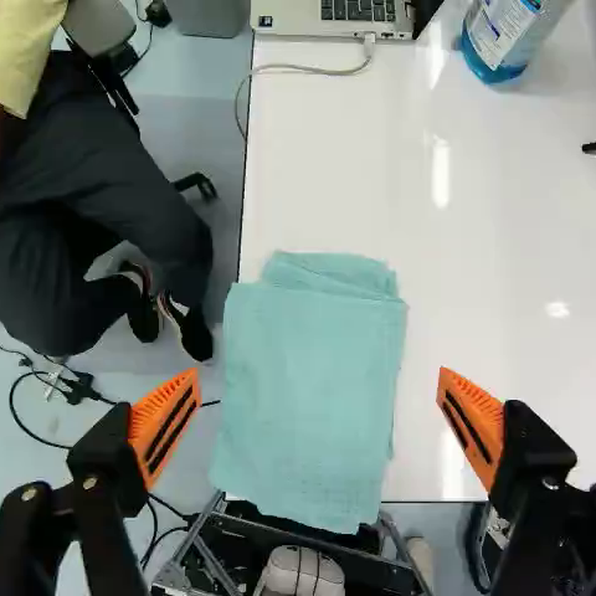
Which of the towel and the laptop is the camera farther from? Format: JSON
Answer:
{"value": "laptop"}
distance from camera to the table? (Unit: millimetres) Format: JSON
Answer:
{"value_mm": 359}
Before the grasp: does the towel fit within a 400 millimetres grip aperture? Format: JSON
Answer:
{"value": true}
What's the biggest dimension of the towel? (Unit: millimetres) Format: JSON
Answer:
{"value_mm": 281}
